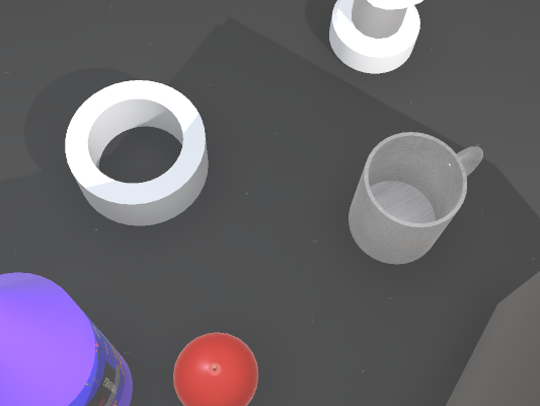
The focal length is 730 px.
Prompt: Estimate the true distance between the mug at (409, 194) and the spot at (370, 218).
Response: 88 mm

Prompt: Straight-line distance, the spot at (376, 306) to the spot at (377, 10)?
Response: 248 mm

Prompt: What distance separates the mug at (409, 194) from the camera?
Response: 626 mm

